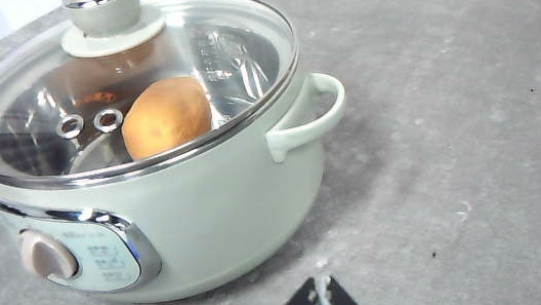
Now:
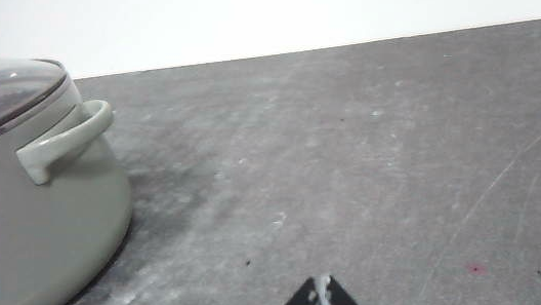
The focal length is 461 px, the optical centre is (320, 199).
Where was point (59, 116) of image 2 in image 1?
[297, 93]
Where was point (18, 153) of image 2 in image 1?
[268, 135]
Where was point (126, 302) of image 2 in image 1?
[319, 265]
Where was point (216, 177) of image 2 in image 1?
[393, 136]
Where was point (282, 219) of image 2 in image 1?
[467, 210]
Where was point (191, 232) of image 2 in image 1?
[372, 201]
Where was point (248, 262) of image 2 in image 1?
[434, 254]
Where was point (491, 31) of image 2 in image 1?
out of view
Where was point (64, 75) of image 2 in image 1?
[294, 38]
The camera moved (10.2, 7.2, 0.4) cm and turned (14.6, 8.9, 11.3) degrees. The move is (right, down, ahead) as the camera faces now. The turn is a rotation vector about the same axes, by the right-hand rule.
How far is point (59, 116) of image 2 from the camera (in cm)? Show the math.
Match in image 1: (297, 93)
Lens distortion: small
With the camera's turn undone = (297, 93) rotated by (-14.6, -8.9, -11.3) degrees = (217, 224)
Shift in x = 217 - 59 = 158 px
Pixels from centre = 217 - 320 = -103 px
Depth = (focal length * move right - pixels from centre * move ahead) / shift = (461 * 10.2 - (-103) * 0.4) / 158 = (4702.2 - (-41.2)) / 158 = 4743.4 / 158 = 30.0 cm
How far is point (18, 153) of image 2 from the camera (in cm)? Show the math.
Match in image 1: (268, 135)
Lens distortion: small
With the camera's turn undone = (268, 135) rotated by (-14.6, -8.9, -11.3) degrees = (193, 272)
Shift in x = 193 - 18 = 175 px
Pixels from centre = 193 - 320 = -127 px
Depth = (focal length * move right - pixels from centre * move ahead) / shift = (461 * 10.2 - (-127) * 0.4) / 175 = (4702.2 - (-50.8)) / 175 = 4753 / 175 = 27.2 cm
